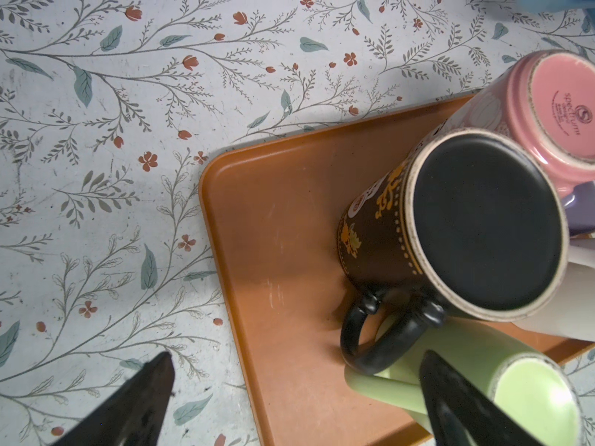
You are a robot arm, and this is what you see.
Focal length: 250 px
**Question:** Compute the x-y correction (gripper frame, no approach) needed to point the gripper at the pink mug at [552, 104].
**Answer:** It's 16.4 centimeters to the right and 8.0 centimeters up.

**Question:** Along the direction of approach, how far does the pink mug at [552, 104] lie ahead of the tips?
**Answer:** Something like 10.9 centimeters.

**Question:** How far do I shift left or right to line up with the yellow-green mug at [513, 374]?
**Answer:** Estimate: 11.5 centimeters to the right.

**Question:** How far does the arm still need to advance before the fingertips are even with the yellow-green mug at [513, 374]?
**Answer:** 2.2 centimeters forward.

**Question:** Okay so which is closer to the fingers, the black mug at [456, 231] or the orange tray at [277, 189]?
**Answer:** Closer one's the black mug.

